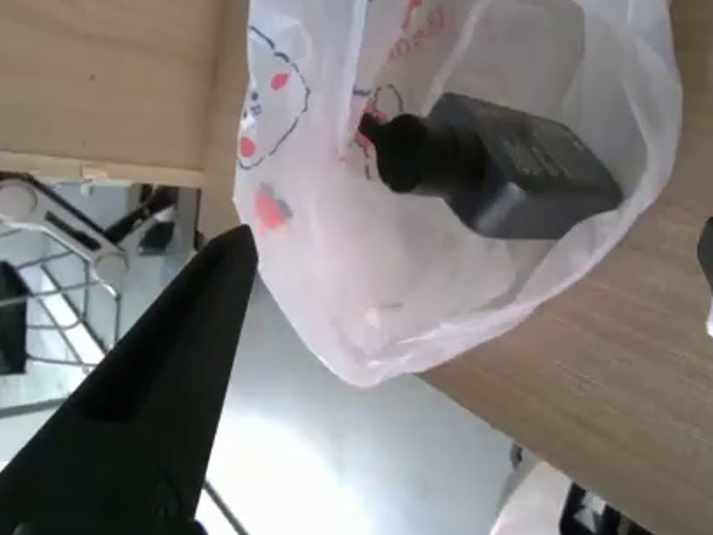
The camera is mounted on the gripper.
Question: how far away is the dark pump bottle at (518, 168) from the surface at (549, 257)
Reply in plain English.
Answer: That's roughly 52 millimetres.

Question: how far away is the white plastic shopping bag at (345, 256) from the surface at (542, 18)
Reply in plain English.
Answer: That's roughly 183 millimetres.

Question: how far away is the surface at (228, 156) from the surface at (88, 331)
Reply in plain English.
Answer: That's roughly 3048 millimetres.

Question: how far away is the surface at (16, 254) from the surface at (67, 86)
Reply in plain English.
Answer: That's roughly 3162 millimetres.

